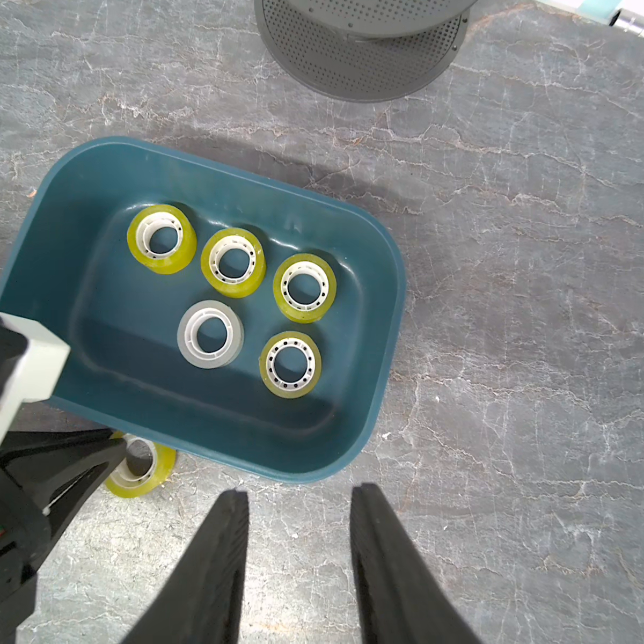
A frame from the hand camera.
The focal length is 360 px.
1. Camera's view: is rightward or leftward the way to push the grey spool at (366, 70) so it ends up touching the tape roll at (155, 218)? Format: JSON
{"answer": "leftward"}
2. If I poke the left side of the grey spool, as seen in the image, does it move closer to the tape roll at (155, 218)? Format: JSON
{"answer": "no"}
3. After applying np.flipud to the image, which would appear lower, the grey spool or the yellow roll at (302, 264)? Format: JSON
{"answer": "the grey spool"}
